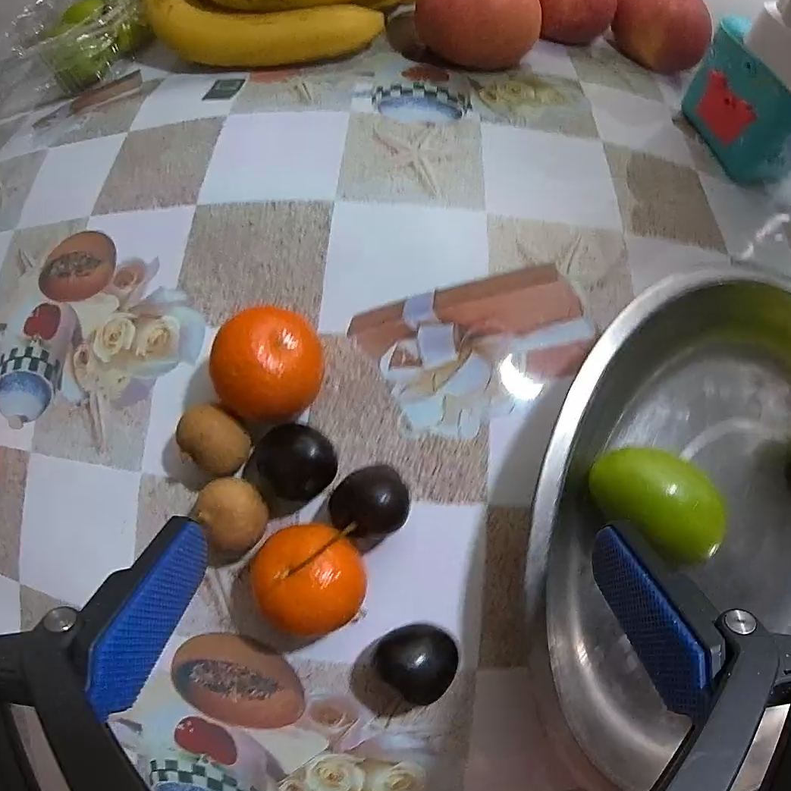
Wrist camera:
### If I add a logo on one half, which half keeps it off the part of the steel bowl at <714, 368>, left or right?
Left.

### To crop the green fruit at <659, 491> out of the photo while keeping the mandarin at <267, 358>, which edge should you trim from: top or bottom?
Bottom.

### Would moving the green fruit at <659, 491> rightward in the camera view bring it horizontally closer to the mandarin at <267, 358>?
No.

